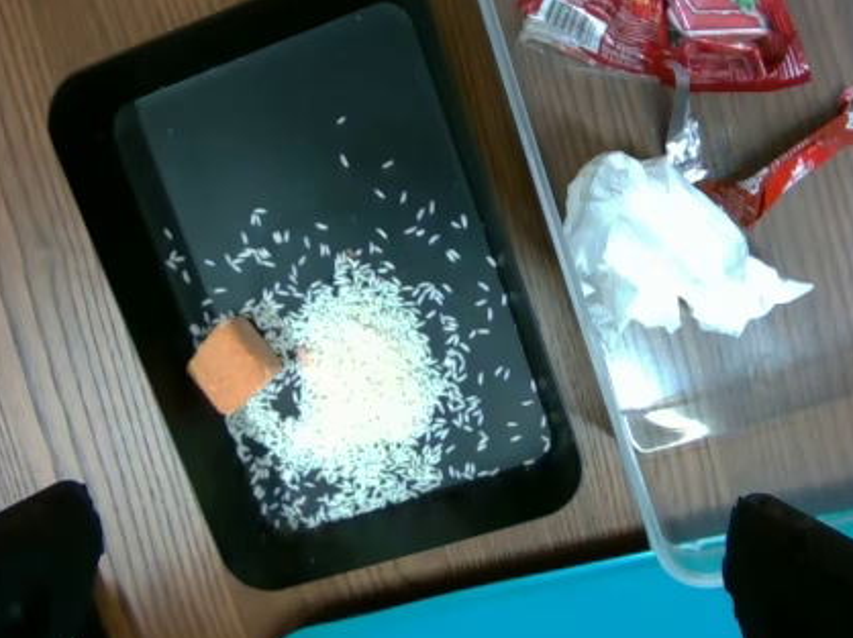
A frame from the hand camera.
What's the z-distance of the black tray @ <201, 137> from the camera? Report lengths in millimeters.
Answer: 339 mm
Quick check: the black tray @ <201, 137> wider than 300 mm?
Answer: No
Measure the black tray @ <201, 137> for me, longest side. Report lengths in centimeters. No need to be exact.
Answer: 28 cm
